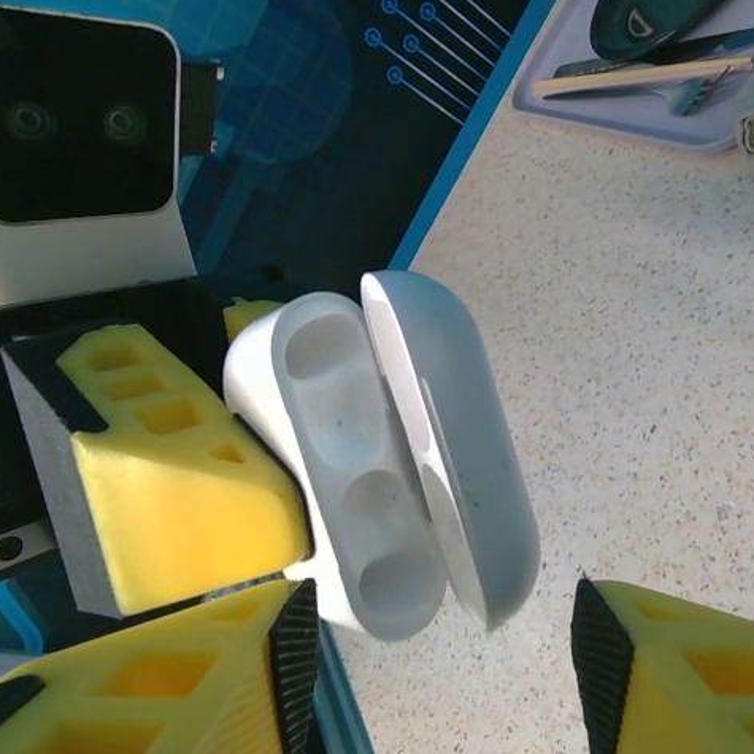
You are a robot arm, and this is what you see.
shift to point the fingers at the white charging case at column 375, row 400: left 1.2 centimeters, up 2.3 centimeters
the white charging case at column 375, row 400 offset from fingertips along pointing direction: 2.3 centimeters
